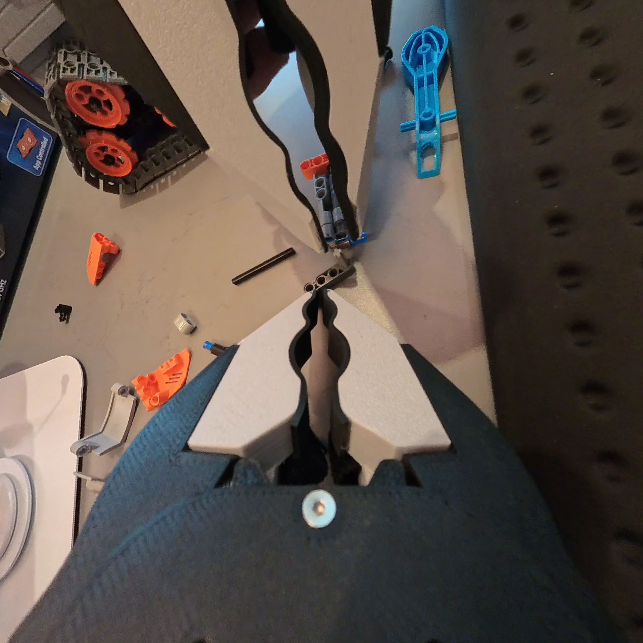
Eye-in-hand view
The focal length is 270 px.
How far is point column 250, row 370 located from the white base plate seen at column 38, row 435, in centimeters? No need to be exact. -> Looks like 25 centimeters.
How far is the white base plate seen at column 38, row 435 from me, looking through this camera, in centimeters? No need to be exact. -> Close to 22 centimeters.
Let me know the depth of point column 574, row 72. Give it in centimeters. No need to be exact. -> Its depth is about 12 centimeters.
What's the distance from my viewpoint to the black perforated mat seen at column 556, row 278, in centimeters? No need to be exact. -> 10 centimeters or so.
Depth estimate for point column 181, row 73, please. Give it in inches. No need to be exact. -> Point column 181, row 73 sits about 3 inches away.
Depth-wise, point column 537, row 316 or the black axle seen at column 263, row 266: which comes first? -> It's point column 537, row 316.
